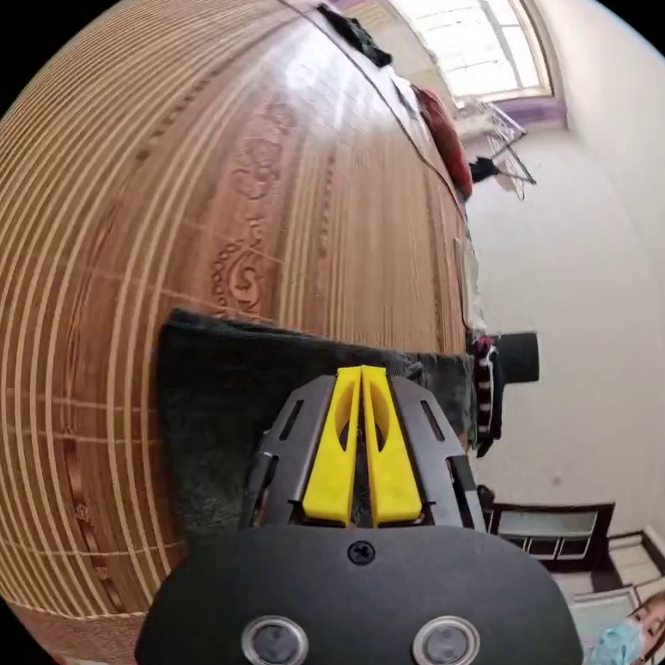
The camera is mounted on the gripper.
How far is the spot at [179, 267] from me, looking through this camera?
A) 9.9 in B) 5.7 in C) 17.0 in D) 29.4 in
A

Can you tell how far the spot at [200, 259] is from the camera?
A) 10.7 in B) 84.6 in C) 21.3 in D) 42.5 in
A

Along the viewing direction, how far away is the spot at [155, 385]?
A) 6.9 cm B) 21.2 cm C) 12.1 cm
B

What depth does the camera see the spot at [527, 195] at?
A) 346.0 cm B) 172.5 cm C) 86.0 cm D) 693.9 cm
A

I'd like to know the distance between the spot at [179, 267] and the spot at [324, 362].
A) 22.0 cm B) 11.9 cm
A

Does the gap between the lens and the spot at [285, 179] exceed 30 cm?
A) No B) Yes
B

